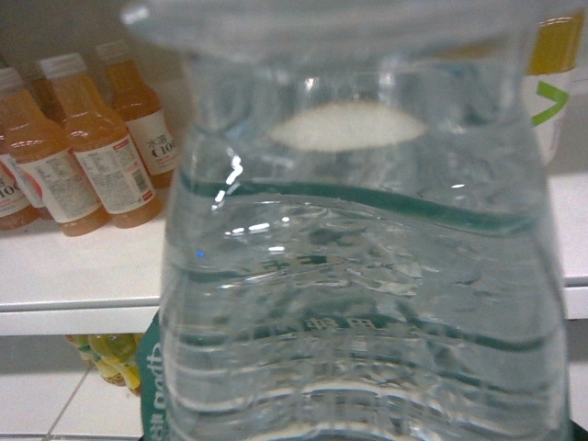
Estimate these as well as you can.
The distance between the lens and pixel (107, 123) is 40.5 cm.
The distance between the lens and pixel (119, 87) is 46.7 cm.
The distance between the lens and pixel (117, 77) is 46.4 cm.
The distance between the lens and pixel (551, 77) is 31.1 cm.
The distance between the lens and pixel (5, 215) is 51.5 cm.
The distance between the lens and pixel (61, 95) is 38.7 cm.
